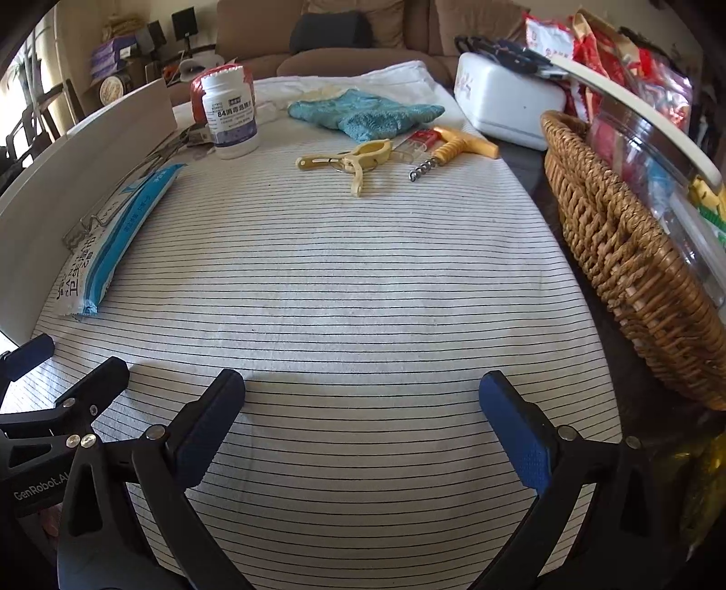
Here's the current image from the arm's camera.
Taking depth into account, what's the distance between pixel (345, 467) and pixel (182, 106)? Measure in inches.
28.8 in

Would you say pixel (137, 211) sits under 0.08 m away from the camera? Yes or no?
no

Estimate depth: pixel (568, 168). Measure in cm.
12.3 cm

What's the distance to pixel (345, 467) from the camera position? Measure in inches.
3.7 in

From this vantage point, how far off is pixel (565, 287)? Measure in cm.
14.1 cm

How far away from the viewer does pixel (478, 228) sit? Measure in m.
0.173 m

